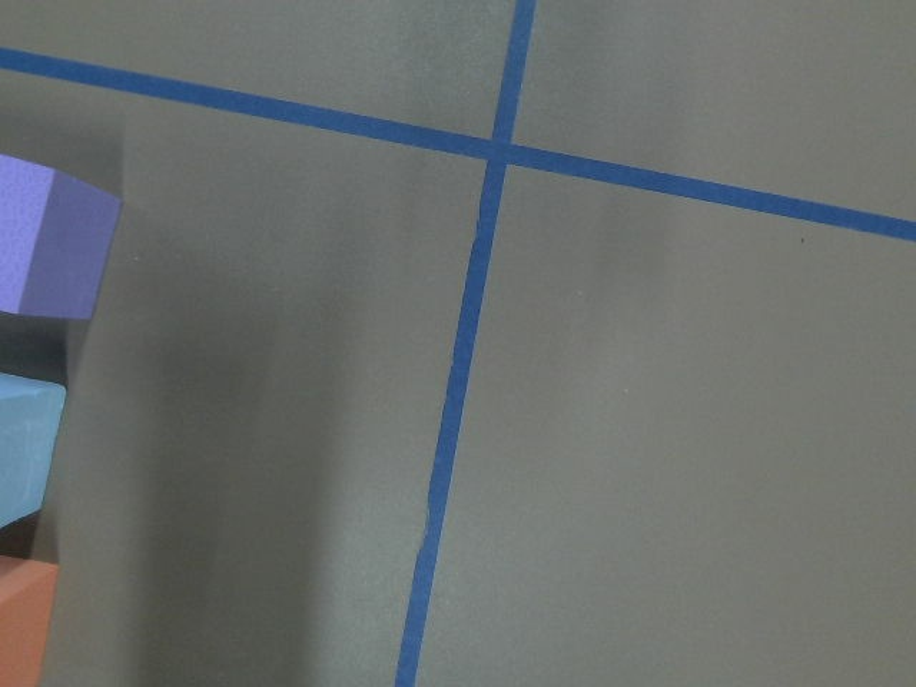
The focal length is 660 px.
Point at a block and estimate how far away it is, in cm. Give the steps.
Location: (59, 222)
Endpoints: (49, 315), (61, 172)
Apparent size = √((61 − 49)² + (315 − 172)²) = 144 px
True size ≈ 6.2 cm
Depth = focal length × true size / apparent size = 660 × 6.2 / 144 = 28.4 cm
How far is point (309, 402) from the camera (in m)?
0.333
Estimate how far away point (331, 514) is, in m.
0.335
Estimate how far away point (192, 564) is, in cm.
33.0
